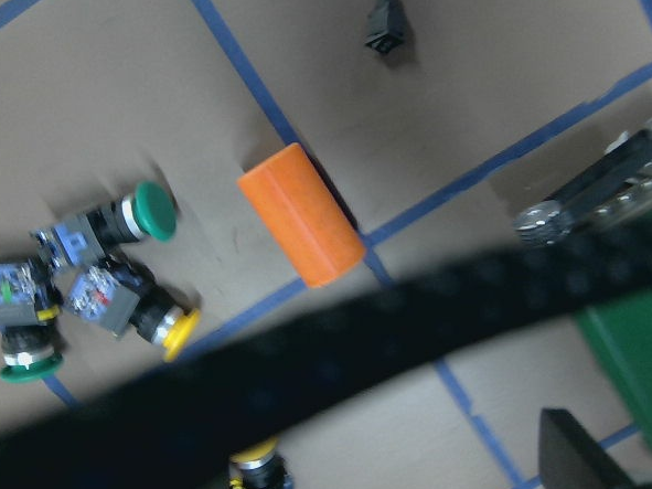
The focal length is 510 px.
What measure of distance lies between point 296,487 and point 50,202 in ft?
0.908

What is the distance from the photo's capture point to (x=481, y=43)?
12.64 inches

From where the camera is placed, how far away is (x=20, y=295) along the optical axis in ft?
1.084

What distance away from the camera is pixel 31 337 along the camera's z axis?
33.8 cm

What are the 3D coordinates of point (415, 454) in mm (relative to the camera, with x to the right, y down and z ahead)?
(69, 162, 396)

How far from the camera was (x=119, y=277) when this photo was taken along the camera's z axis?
332mm

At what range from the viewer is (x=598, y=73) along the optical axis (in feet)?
1.069

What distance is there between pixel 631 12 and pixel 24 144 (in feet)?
1.303

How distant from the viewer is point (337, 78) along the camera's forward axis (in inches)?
12.85

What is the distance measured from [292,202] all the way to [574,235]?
16.2 centimetres

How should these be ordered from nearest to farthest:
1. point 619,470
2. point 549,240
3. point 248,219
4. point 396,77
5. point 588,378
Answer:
point 619,470, point 549,240, point 396,77, point 248,219, point 588,378

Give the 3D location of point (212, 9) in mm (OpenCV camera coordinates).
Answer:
(-70, -144, 315)

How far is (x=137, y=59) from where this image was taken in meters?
0.322

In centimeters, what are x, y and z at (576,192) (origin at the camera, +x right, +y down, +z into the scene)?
(14.2, -2.9, 28.6)

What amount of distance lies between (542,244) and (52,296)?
0.314m

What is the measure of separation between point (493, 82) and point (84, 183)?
27.6cm

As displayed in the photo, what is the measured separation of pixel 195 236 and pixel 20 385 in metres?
0.172

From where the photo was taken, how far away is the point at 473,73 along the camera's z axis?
325mm

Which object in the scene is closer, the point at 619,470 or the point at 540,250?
the point at 619,470

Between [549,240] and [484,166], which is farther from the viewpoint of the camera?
[484,166]

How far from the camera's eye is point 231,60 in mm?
323

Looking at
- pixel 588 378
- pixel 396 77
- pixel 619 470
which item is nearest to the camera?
pixel 619 470

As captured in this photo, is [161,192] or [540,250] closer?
[540,250]
